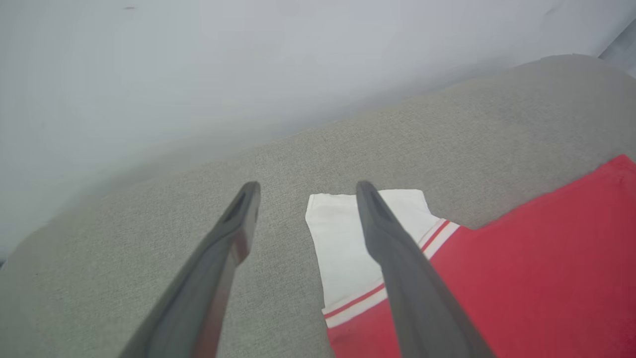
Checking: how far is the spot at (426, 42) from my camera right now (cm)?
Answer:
Somewhere near 44.0 centimetres.
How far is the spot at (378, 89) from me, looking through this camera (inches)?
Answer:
It's 19.5 inches away.
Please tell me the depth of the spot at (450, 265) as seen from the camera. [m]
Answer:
Looks like 0.246 metres.
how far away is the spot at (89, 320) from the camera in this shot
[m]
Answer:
The camera is 0.224 metres from the spot at (89, 320).
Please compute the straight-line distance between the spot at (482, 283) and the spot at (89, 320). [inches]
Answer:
Somewhere around 15.4 inches.
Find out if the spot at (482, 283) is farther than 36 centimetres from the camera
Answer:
no
